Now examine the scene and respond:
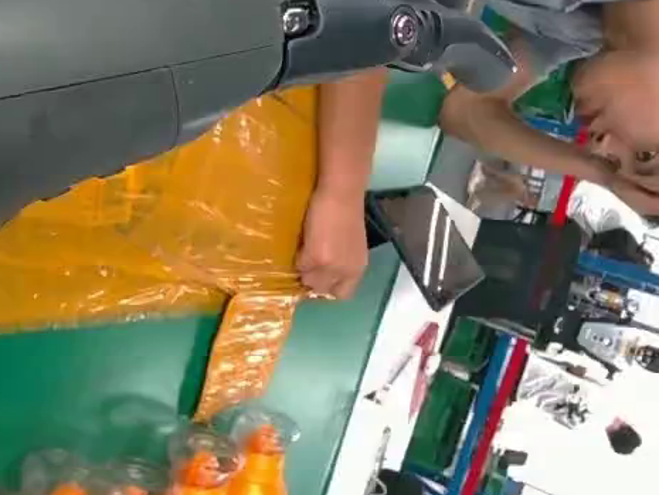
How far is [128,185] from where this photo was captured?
35.5 cm

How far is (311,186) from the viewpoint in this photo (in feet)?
1.876

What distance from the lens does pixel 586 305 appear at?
3.809 m

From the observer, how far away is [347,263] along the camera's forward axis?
57.7 cm
